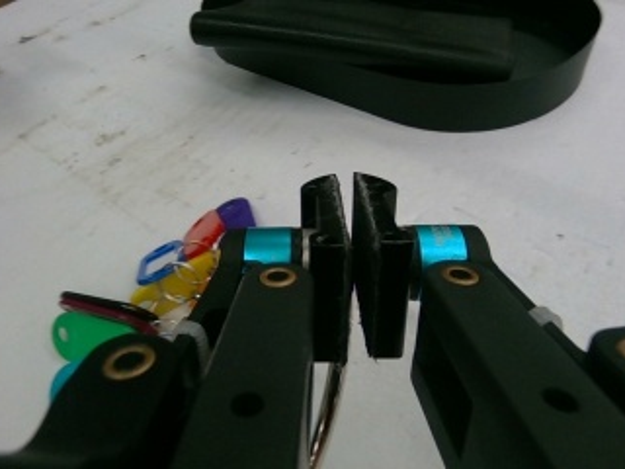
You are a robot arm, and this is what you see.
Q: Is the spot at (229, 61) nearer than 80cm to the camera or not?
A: yes
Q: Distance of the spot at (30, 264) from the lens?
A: The spot at (30, 264) lies at roughly 22.0cm from the camera.
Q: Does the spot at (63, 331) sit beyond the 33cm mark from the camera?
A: no
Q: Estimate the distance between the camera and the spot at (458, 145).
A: The distance from the camera to the spot at (458, 145) is 23.1cm.
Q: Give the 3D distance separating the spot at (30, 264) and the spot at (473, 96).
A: The actual distance between the spot at (30, 264) and the spot at (473, 96) is close to 24.7cm.
